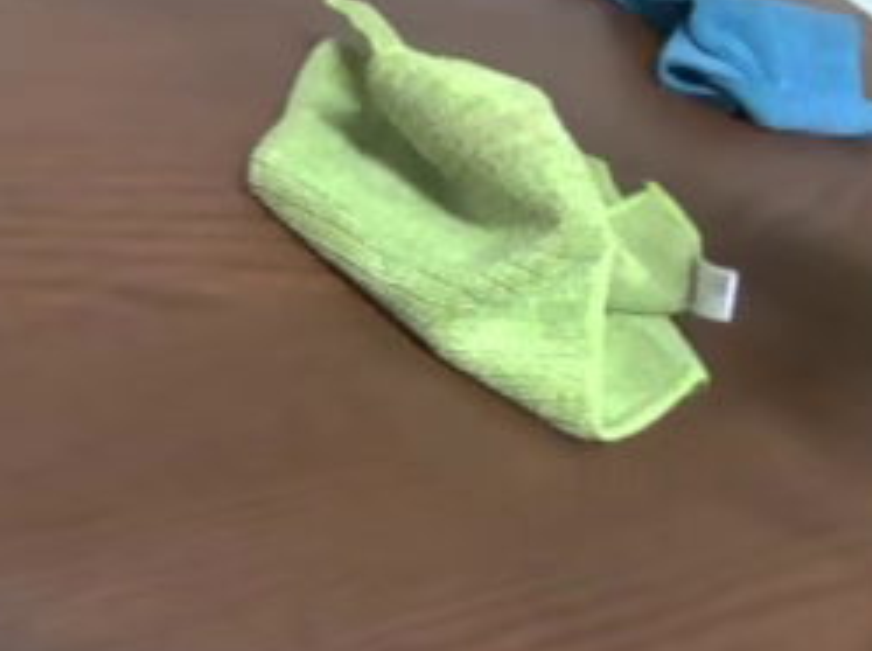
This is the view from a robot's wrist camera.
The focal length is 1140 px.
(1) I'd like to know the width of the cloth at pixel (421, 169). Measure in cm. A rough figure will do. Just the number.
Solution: 9
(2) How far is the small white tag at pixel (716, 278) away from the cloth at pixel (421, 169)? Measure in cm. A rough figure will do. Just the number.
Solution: 12
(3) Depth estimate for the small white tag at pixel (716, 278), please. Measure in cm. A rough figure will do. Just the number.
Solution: 45
